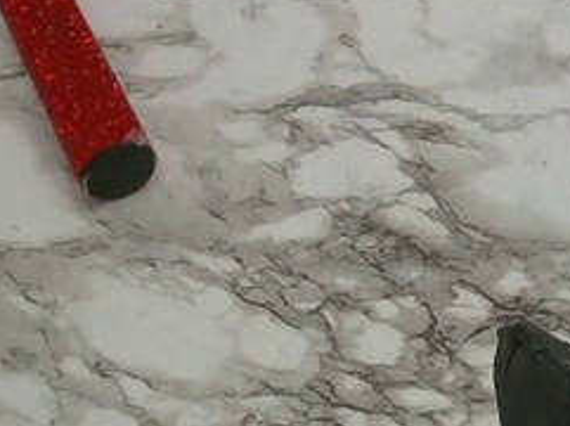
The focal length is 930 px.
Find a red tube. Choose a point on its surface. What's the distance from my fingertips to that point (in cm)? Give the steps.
Where the fingertips would meet: pixel (229, 346), depth: about 14.9 cm
Red tube: pixel (91, 117), depth: about 44.3 cm
Forward = object depth - fingertip depth = 44.3 - 14.9 = 29.4 cm
Right of the fingertips: about -7.9 cm
Down from the fingertips: about -7.2 cm
Distance = sqrt(forward^2 + right^2 + down^2) = sqrt(29.4^2 + (-7.9)^2 + (-7.2)^2) = 31.3 cm
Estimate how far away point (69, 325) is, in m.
0.414
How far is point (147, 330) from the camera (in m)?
0.409
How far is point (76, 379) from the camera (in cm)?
39.7
